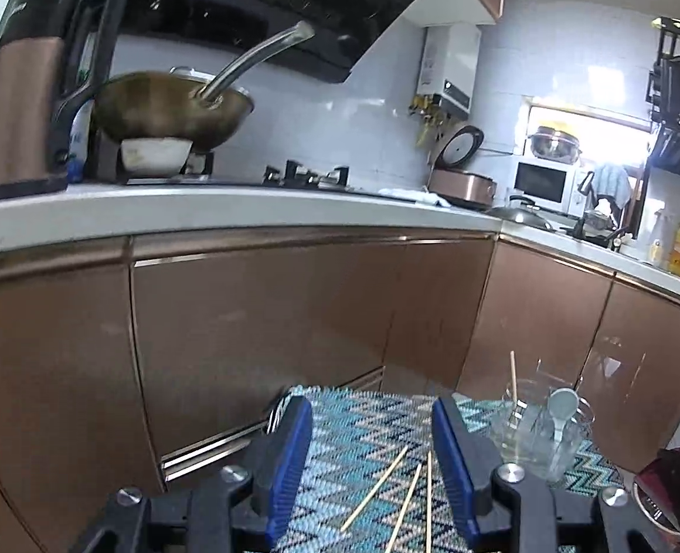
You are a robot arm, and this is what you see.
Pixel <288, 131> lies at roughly 112 cm from the camera.
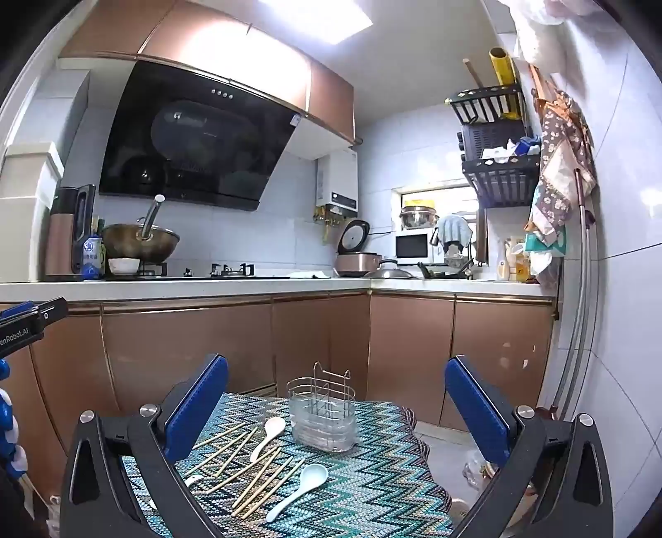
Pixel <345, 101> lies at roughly 136 cm from the camera.
